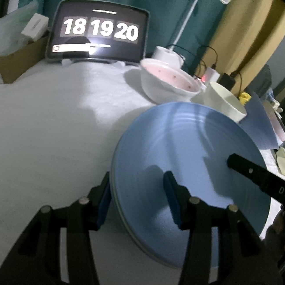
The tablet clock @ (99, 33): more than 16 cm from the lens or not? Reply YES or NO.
YES
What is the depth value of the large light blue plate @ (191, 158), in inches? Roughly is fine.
Roughly 6 in from the viewpoint.
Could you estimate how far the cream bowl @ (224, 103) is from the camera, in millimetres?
Roughly 225 mm.
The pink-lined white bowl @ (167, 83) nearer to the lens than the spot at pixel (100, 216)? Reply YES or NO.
NO
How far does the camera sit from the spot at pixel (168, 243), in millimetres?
It's 86 mm away.
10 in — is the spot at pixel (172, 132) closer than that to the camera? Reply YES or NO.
YES
